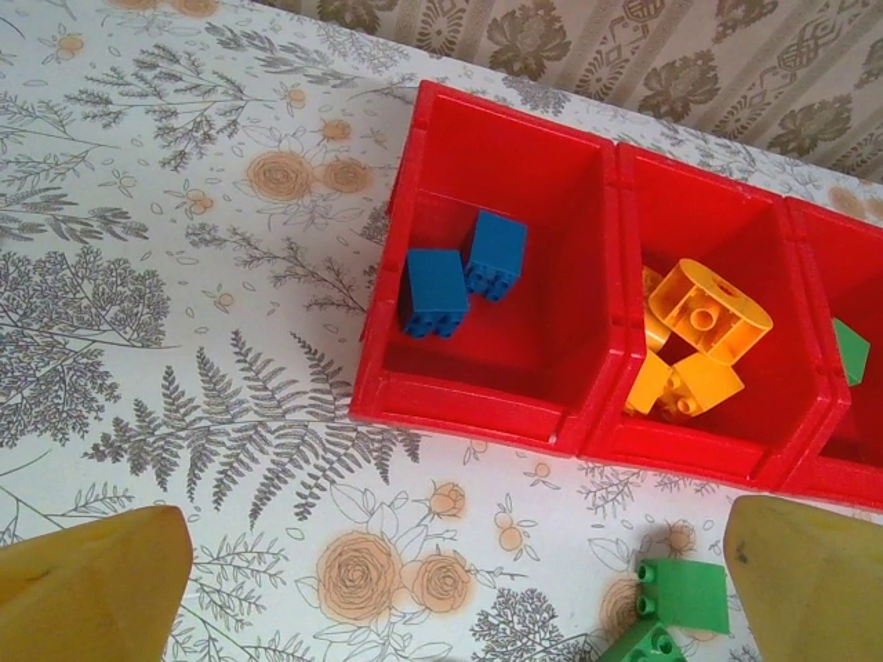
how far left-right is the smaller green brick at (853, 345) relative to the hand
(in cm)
27.6 cm to the right.
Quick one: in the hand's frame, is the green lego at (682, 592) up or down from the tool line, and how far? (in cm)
16.6 cm down.
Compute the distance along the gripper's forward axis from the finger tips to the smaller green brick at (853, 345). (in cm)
Around 25.5 cm.
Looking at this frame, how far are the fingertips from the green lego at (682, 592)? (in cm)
Around 23.4 cm.
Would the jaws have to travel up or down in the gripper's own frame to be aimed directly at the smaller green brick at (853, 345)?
Down.
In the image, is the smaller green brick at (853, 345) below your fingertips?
No.
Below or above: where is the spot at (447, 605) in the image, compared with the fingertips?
Below.
